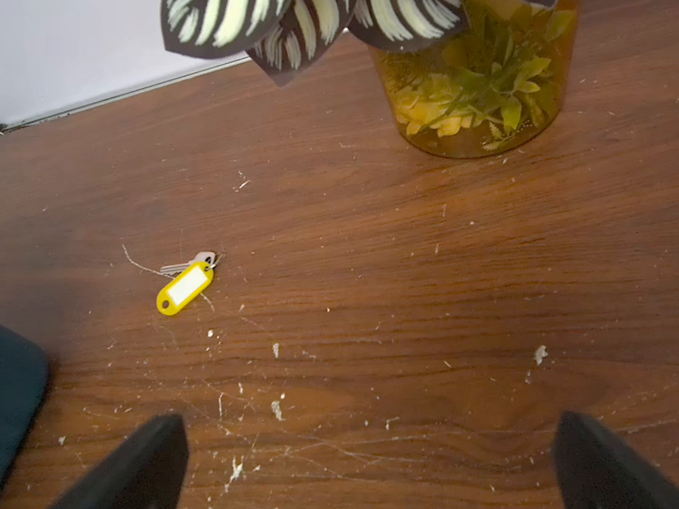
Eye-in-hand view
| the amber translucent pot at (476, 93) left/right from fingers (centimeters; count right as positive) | 8 |
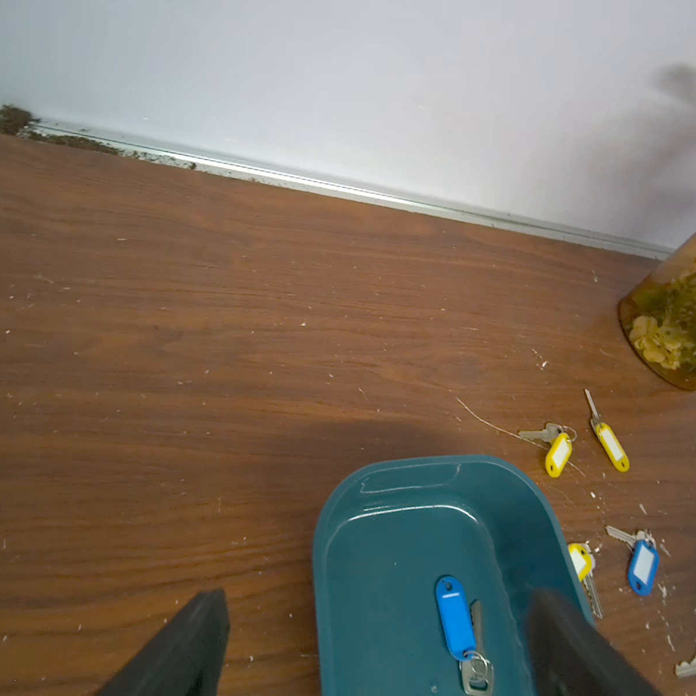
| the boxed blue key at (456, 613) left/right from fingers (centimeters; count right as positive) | 6 |
